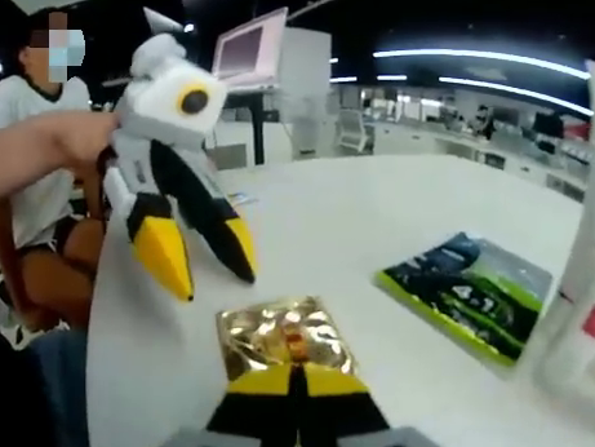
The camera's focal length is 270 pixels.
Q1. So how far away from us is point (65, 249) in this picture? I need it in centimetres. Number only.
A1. 59.5

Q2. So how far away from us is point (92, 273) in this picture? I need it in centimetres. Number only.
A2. 63.0

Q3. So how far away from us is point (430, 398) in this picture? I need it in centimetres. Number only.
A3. 10.0

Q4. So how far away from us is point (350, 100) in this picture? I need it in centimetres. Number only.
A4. 474.5

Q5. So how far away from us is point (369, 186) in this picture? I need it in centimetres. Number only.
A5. 42.9

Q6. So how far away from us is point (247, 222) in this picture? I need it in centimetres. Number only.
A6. 28.9

